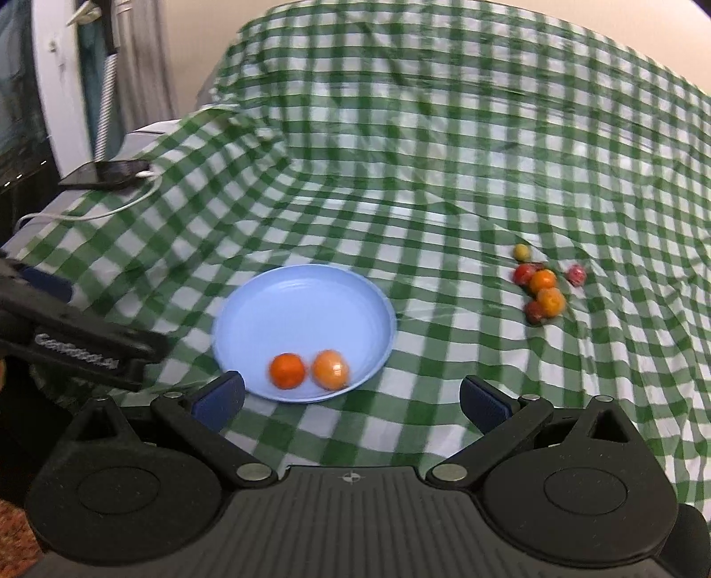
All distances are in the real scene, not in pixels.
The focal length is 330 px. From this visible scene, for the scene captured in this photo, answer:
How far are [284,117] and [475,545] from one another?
73.8 cm

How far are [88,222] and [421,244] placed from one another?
47.2 centimetres

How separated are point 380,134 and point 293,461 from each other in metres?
0.59

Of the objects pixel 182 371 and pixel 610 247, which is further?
pixel 610 247

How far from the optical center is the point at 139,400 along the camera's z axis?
0.921 feet

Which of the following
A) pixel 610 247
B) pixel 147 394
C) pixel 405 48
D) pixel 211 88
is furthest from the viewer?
pixel 211 88

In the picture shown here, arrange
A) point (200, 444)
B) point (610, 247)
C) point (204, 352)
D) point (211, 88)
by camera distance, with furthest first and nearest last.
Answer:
point (211, 88) > point (610, 247) > point (204, 352) > point (200, 444)

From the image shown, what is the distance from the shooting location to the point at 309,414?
29.9 centimetres

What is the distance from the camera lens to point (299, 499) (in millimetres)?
50

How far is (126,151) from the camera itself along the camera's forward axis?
0.44m

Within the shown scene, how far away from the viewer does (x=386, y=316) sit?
36.9 cm

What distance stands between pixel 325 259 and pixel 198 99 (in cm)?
64.5

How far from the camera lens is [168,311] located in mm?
381

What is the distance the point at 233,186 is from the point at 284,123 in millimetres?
208

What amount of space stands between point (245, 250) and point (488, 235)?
15.46 inches

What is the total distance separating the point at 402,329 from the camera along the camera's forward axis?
37.9 cm

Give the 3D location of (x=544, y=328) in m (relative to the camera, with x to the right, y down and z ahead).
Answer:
(0.240, 0.041, 0.367)

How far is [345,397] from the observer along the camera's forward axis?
31.1cm

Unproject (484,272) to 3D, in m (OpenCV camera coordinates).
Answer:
(0.190, -0.035, 0.456)

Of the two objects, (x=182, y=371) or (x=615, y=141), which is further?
(x=615, y=141)

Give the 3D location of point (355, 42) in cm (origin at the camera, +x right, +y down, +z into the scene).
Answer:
(0.6, -51.5, 53.4)

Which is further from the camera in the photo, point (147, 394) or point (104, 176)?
point (104, 176)

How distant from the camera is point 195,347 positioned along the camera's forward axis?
0.34 meters
